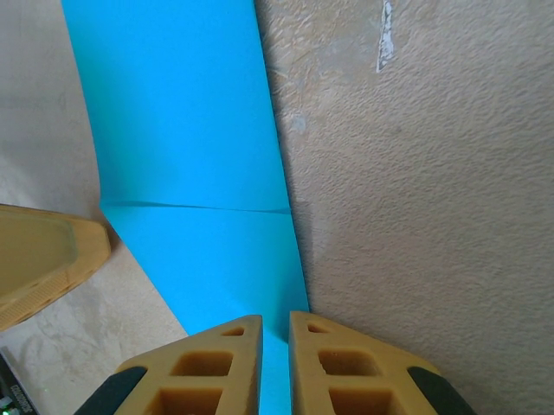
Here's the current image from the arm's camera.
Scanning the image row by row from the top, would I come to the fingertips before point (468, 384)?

yes

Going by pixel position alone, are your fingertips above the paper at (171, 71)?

no

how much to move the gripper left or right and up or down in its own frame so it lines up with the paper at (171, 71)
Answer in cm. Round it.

3 centimetres left, then 6 centimetres up

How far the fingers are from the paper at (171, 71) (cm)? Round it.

roughly 8 centimetres

